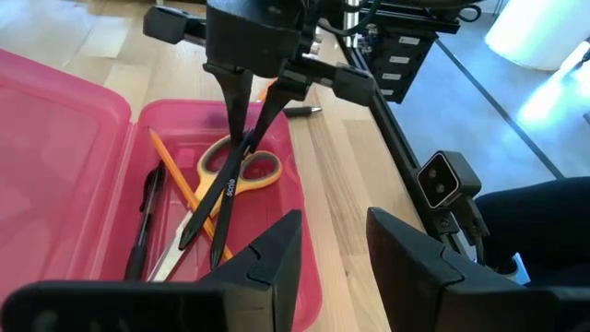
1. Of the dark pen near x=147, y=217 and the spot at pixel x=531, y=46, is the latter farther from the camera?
Yes
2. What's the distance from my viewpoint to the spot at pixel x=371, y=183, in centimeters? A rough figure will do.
About 32 cm.
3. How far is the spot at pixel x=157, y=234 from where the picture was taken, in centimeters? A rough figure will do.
Somewhere near 24 cm.
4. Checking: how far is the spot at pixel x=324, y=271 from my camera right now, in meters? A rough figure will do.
The camera is 0.24 m from the spot at pixel x=324, y=271.
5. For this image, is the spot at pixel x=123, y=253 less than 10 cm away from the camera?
No
